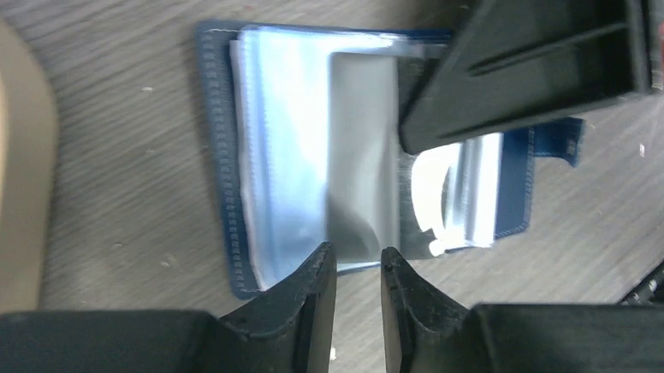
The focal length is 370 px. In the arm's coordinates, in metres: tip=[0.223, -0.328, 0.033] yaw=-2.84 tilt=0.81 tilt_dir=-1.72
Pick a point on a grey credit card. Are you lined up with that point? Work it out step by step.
Grey credit card: pixel (364, 170)
Where the gripper would land, going straight down: (348, 246)
Gap right in the image ≈ 0.006 m
Gap up in the image ≈ 0.033 m
Image right, in the arm's axes = (cos(yaw), sin(yaw)) = (cos(-2.84), sin(-2.84)) = (-0.955, -0.297)
Image up, in the arm's axes = (-sin(yaw), cos(yaw)) = (0.297, -0.955)
Move = gap right × image right + gap up × image up = 0.006 × (-0.955, -0.297) + 0.033 × (0.297, -0.955) = (0.004, -0.033) m
New position = tip + move = (0.223, -0.328) + (0.004, -0.033) = (0.227, -0.361) m
Distance to move = √(0.004² + (-0.033)²) = 0.033 m
Lined up (within 0.02 m)? 0.033 ≥ 0.02, so no
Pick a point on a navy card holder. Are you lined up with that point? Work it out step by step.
Navy card holder: pixel (221, 170)
Where the gripper would land, going straight down: (348, 246)
Gap right in the image ≈ -0.049 m
Gap up in the image ≈ 0.034 m
Image right, in the arm's axes = (cos(yaw), sin(yaw)) = (cos(-2.84), sin(-2.84)) = (-0.955, -0.297)
Image up, in the arm's axes = (-sin(yaw), cos(yaw)) = (0.297, -0.955)
Move = gap right × image right + gap up × image up = -0.049 × (-0.955, -0.297) + 0.034 × (0.297, -0.955) = (0.057, -0.018) m
New position = tip + move = (0.223, -0.328) + (0.057, -0.018) = (0.280, -0.346) m
Distance to move = √(0.057² + (-0.018)²) = 0.060 m
Lined up (within 0.02 m)? 0.060 ≥ 0.02, so no
